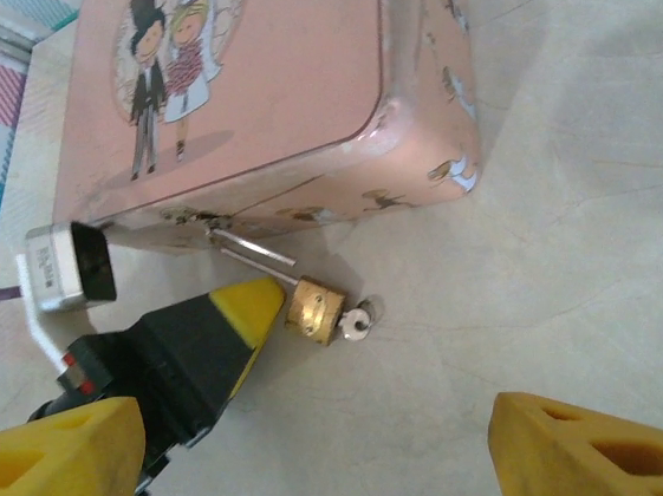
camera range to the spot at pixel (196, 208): 219mm
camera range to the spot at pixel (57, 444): 70mm
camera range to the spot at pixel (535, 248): 195mm
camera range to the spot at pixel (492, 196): 209mm
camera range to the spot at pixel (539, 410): 83mm
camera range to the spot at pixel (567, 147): 194mm
